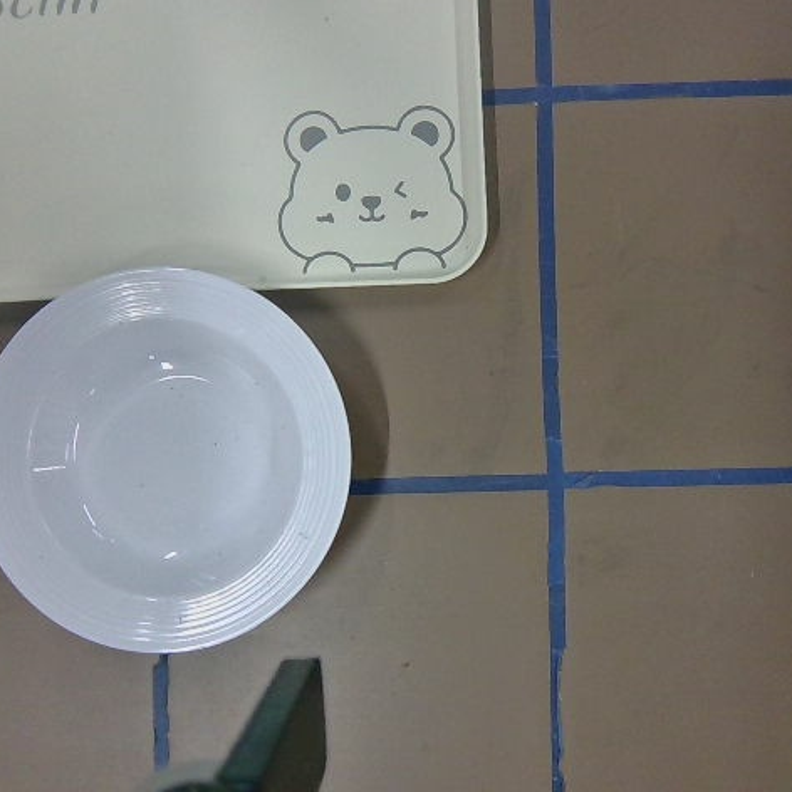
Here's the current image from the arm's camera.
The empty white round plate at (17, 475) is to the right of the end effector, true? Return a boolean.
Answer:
false
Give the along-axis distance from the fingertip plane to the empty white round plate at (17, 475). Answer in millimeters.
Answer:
295 millimeters
